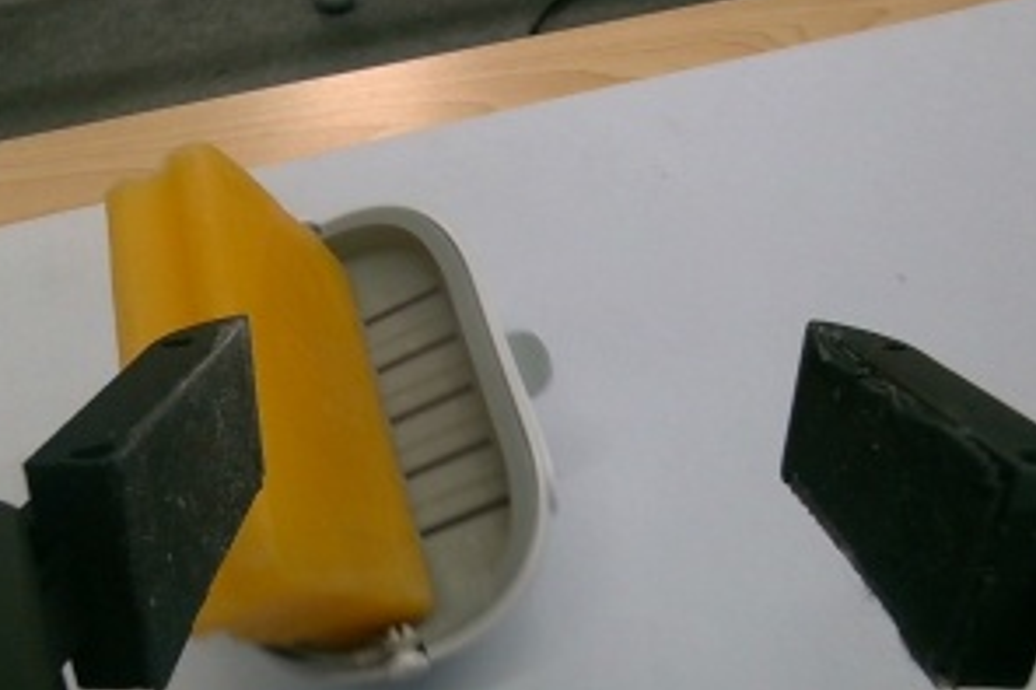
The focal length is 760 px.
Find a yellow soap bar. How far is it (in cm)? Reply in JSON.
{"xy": [323, 576], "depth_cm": 15.1}
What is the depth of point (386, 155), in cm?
30.3
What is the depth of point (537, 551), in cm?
18.3
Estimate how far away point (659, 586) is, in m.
0.231
